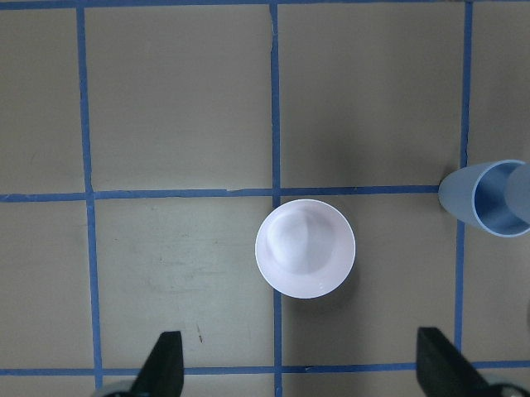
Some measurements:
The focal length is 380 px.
(1) For the fingers to point straight at the cup at pixel (472,192), how much horizontal and vertical travel is needed?
Solution: right 7.6 inches, up 1.5 inches
(2) tcp to the cup at pixel (472,192) along the approach axis, how far
Solution: approximately 9.3 inches
